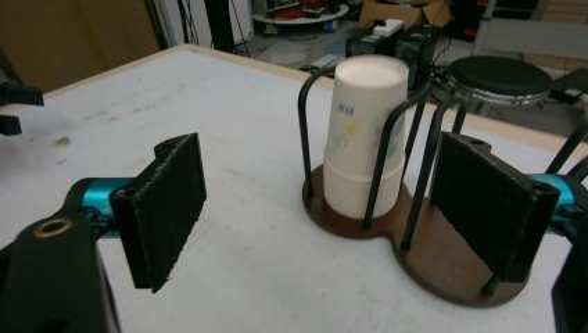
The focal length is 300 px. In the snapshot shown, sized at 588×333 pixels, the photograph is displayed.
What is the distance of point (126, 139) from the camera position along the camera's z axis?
16.74 inches

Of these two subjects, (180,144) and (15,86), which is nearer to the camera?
(180,144)

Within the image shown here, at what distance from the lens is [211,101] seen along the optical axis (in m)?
0.493

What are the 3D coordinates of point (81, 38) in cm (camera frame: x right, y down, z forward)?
(-112.1, -68.3, 158.0)

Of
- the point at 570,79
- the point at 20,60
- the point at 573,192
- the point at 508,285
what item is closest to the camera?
the point at 573,192

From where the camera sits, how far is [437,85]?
1.805m

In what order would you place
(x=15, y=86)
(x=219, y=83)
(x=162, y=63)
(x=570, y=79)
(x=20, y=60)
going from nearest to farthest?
1. (x=15, y=86)
2. (x=219, y=83)
3. (x=162, y=63)
4. (x=20, y=60)
5. (x=570, y=79)

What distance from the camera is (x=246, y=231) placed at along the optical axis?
0.287 meters

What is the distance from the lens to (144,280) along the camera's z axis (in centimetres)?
7.3

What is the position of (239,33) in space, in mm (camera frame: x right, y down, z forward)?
(-497, -1234, 2780)

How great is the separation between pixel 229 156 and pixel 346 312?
0.231 meters

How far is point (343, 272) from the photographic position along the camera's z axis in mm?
248

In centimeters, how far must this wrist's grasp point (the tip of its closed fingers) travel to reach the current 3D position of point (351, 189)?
14.9

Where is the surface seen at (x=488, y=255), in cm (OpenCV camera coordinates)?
(5.4, 2.4, 8.2)

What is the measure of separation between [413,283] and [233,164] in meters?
0.232

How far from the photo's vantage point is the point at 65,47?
60.58 inches

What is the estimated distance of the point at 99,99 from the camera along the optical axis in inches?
20.78

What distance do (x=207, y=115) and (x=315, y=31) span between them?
2.871 m

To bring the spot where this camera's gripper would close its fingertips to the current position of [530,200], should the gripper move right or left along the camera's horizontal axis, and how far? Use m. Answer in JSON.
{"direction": "right", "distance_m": 0.045}

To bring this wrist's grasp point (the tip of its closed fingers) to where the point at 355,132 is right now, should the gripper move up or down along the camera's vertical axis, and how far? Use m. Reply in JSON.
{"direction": "up", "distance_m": 0.034}

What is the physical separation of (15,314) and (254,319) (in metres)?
0.203

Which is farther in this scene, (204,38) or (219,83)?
(204,38)

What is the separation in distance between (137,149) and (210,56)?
0.347 meters

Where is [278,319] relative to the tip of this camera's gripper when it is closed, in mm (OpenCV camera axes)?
(-20, 106, 112)

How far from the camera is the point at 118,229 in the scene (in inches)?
2.73

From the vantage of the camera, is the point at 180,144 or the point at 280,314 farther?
the point at 280,314

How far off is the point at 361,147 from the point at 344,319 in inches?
5.03
